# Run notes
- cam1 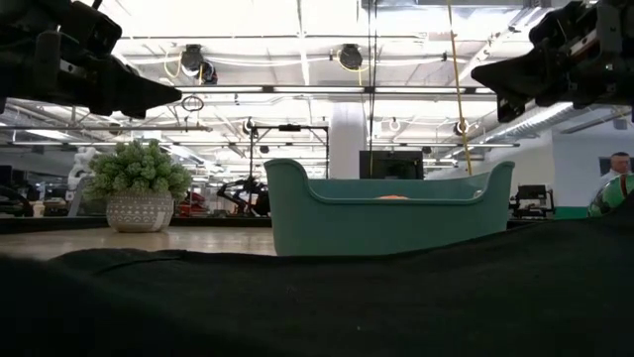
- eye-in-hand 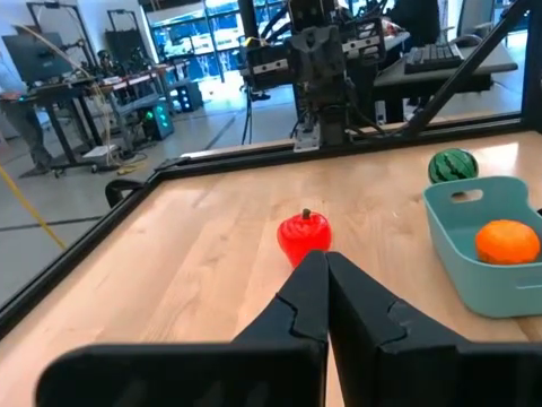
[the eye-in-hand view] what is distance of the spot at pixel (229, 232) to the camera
51.2 cm
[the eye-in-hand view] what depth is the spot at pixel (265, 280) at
39.2 cm
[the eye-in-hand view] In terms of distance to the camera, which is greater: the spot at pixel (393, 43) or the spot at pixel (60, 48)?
The spot at pixel (60, 48)
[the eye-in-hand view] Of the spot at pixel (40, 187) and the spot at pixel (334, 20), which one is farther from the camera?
The spot at pixel (40, 187)
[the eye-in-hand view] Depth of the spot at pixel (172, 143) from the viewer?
417.4 cm
